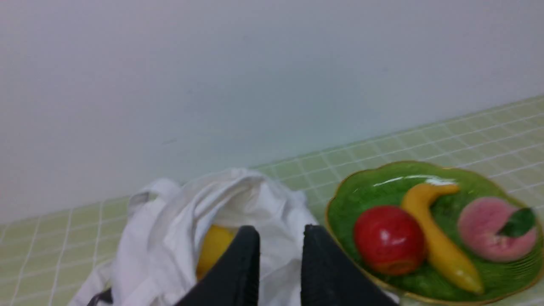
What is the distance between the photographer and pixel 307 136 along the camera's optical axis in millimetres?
659

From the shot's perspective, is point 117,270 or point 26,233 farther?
point 26,233

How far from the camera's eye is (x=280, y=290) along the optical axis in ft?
1.223

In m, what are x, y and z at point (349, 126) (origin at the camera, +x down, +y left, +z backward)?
(-0.055, -0.132, -0.673)

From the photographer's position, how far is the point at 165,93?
0.544 m

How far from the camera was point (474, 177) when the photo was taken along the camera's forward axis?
1.734ft

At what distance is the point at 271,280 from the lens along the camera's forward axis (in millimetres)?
371

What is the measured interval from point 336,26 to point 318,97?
0.114 m

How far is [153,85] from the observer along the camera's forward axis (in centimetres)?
53.3

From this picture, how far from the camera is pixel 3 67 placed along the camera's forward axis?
1.541 feet

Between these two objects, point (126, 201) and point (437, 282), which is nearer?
point (437, 282)

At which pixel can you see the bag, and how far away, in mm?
[272,204], 448 mm

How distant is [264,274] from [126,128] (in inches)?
12.46

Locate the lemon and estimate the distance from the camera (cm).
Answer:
(213, 248), 44.1 cm

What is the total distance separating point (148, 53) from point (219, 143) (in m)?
0.175

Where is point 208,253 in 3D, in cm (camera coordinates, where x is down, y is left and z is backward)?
(11.0, 7.4, -43.7)

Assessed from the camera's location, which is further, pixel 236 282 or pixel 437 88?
pixel 437 88

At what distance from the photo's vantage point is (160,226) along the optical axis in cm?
40.4

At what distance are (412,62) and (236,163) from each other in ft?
1.106
